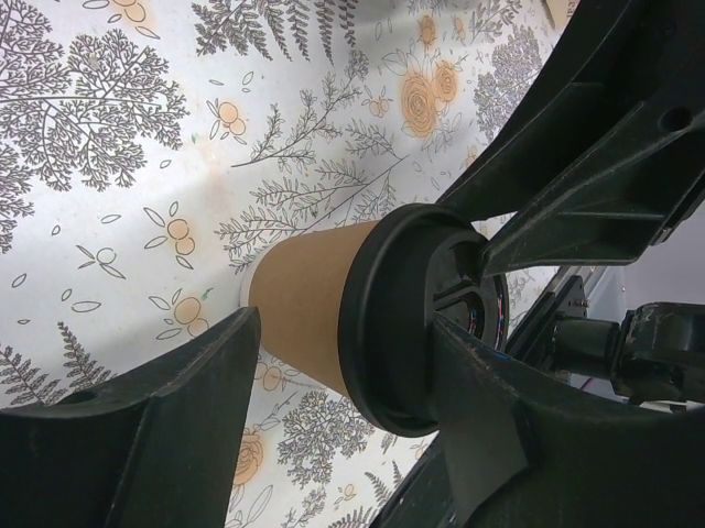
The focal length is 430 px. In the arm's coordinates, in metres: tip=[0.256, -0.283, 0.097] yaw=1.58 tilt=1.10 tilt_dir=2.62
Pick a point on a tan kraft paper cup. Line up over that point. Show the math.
Tan kraft paper cup: at (294, 281)
Where the gripper would land: (339, 320)
Offset right in the picture: about 0.007 m, ignoring height (the point only appears left of the landing spot because of the viewpoint)
Offset up in the picture: about 0.013 m
Picture right, in the arm's axes = (cos(yaw), sin(yaw)) = (cos(1.58), sin(1.58)) = (-0.009, 1.000)
Picture up, in the arm's axes = (-sin(yaw), cos(yaw)) = (-1.000, -0.009)
Move = offset right * picture right + offset up * picture up = 0.007 * (-0.009, 1.000) + 0.013 * (-1.000, -0.009) = (-0.013, 0.007) m
Target = tip + move = (0.256, -0.283) + (-0.013, 0.007) = (0.243, -0.276) m
Distance to move = sqrt((-0.013)^2 + 0.007^2) = 0.015 m
Lined up already (within 0.02 m)? 0.015 < 0.02, so yes
